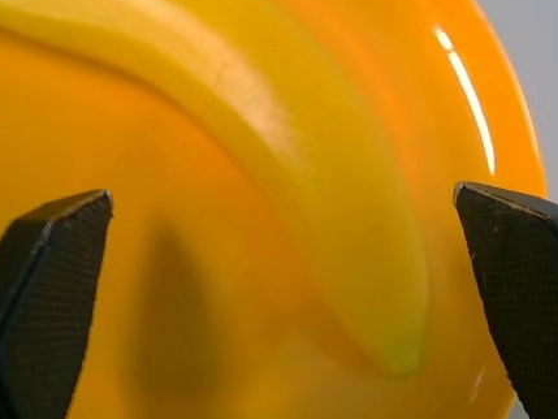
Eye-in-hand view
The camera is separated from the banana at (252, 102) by 12 centimeters.
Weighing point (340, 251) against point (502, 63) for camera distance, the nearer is point (340, 251).
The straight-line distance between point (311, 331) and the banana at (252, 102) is 6 centimeters.
